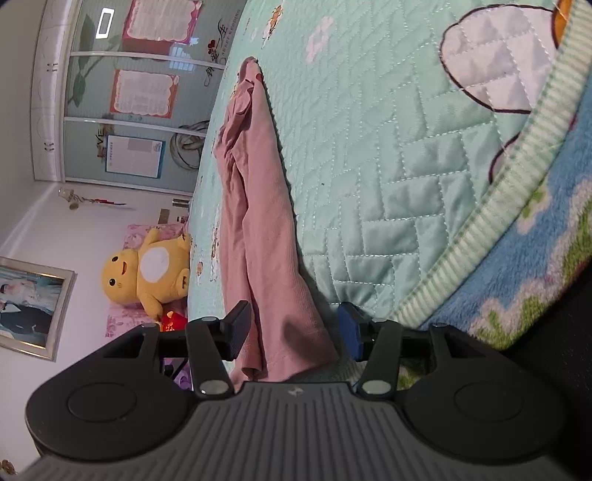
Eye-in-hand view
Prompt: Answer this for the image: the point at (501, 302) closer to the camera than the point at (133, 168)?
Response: yes

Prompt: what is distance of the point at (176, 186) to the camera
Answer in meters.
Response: ~2.64 meters

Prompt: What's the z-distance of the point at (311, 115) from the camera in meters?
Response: ~0.20 meters

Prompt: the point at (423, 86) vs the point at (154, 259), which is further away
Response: the point at (154, 259)

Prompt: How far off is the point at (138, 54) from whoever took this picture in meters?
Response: ~1.65 meters

